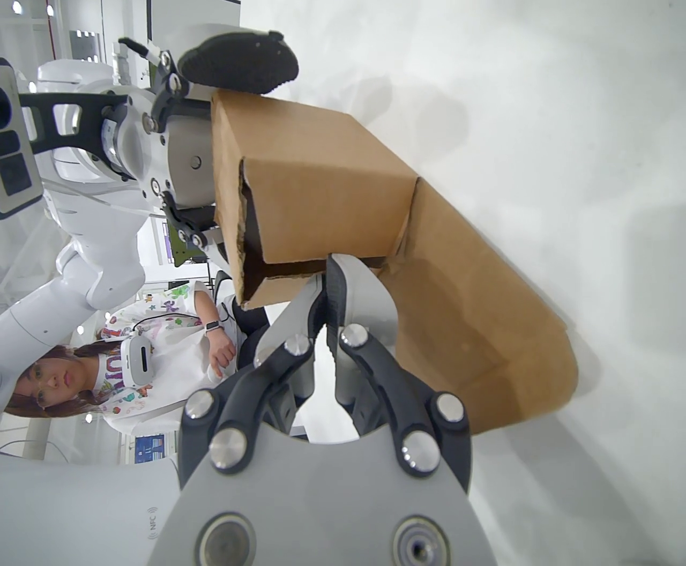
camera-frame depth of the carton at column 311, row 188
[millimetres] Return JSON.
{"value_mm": 103}
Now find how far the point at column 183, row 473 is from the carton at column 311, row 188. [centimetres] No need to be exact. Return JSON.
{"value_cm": 10}
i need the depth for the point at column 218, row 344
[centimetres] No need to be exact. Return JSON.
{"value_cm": 78}
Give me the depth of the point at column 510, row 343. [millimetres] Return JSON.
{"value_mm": 88}
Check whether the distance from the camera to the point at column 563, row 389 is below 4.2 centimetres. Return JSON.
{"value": false}
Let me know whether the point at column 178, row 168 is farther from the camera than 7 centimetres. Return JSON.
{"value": true}
